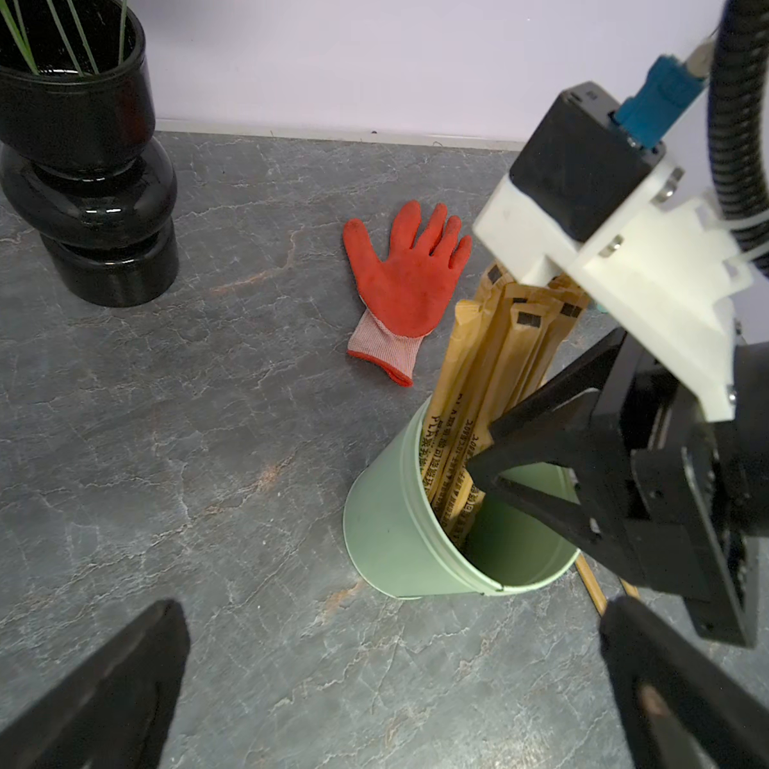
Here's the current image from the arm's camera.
To push the vase away from the gripper, which side of it should your hand go on, right or left, as seen from the camera? Return JSON.
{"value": "right"}
Scanning the photo from the right edge inward, does the vase show up earlier than the red work glove? Return JSON.
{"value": "no"}
Suppose a depth sensor's output is colored so far things are bright and near things are dark. Which of the red work glove or the vase shows up darker? Return JSON.
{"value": "the vase"}
Sorting items by how far they are from the camera, farthest first, does the red work glove come after the vase? Return JSON.
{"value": "no"}
